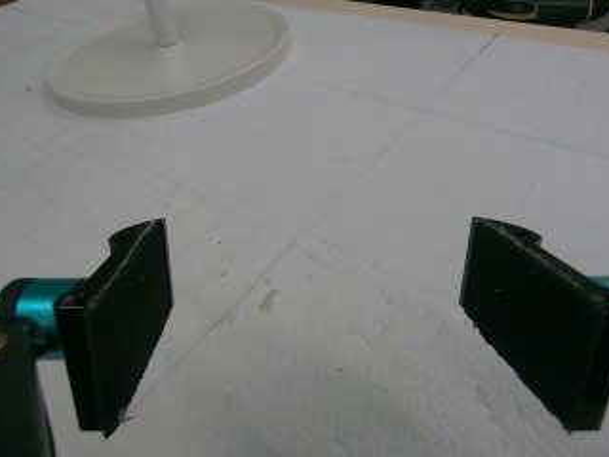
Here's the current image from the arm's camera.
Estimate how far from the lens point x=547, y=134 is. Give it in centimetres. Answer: ~23.6 cm
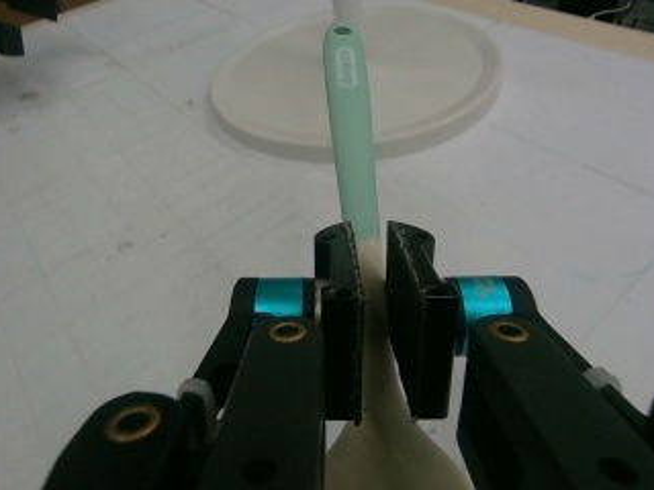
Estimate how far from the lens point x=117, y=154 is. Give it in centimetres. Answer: ~29.3 cm
